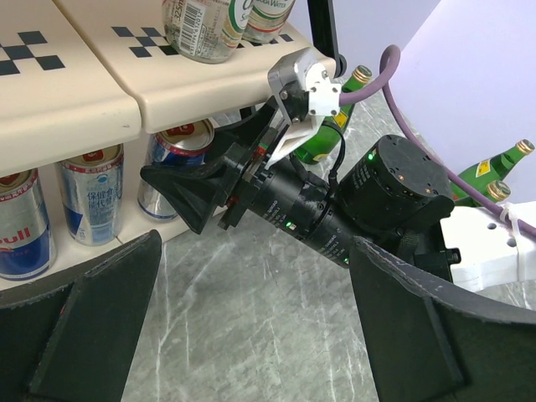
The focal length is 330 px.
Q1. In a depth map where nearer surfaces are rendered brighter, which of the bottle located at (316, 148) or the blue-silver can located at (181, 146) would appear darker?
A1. the bottle

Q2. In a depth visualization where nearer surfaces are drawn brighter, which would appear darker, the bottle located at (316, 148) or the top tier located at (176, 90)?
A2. the bottle

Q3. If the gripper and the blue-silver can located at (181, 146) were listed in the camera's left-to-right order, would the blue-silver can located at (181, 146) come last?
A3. no

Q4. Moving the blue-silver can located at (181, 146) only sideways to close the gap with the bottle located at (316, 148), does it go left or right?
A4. right

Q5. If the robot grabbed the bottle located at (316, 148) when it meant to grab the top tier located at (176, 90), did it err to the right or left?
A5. right

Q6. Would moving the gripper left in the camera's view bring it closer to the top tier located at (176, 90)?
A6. yes

